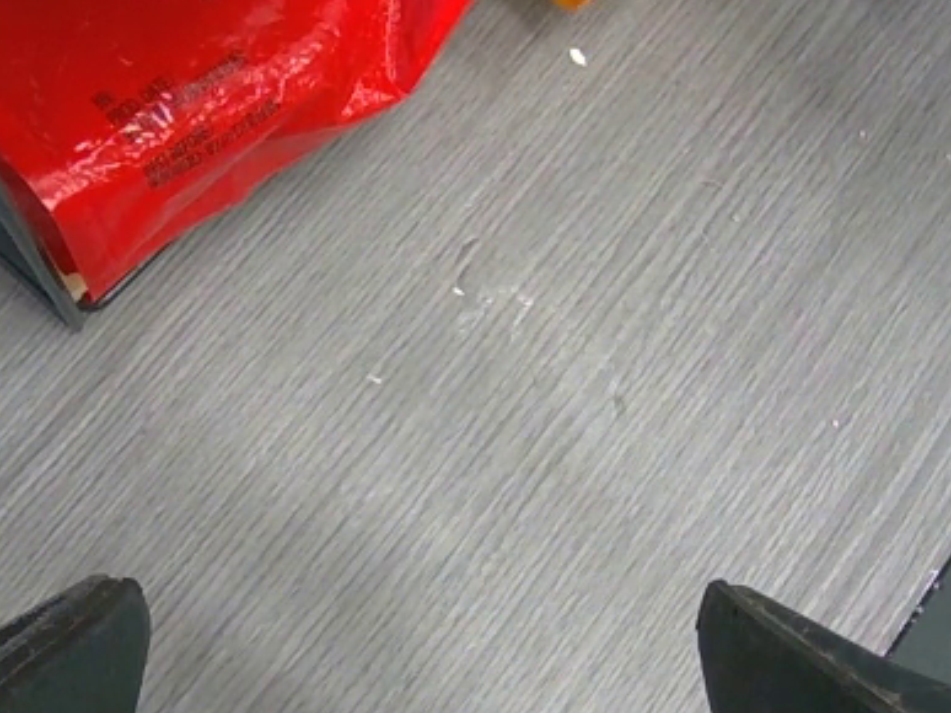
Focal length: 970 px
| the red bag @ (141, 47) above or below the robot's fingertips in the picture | Above. |
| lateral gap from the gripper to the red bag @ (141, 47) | 5.4cm left. |
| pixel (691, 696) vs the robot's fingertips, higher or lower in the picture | Lower. |
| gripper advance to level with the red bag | 10.1cm. |
